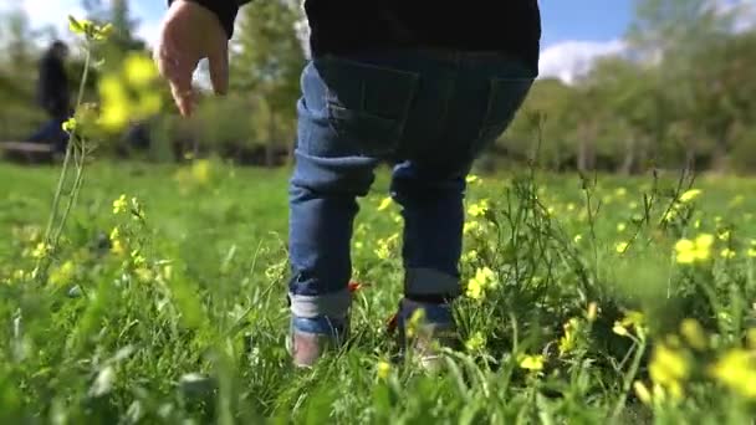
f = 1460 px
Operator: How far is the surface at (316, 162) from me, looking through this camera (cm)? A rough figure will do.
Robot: 186 centimetres
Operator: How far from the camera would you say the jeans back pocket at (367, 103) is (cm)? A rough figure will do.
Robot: 179 centimetres
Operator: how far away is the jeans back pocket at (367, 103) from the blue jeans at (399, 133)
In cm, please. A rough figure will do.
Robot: 6 centimetres
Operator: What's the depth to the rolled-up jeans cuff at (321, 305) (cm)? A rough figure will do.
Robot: 185 centimetres
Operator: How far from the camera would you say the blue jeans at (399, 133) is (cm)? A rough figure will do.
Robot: 183 centimetres
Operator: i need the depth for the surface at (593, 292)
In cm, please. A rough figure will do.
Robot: 193 centimetres
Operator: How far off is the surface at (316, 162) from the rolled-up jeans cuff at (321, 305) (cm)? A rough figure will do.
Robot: 18 centimetres
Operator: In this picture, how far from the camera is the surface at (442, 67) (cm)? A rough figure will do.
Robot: 179 centimetres
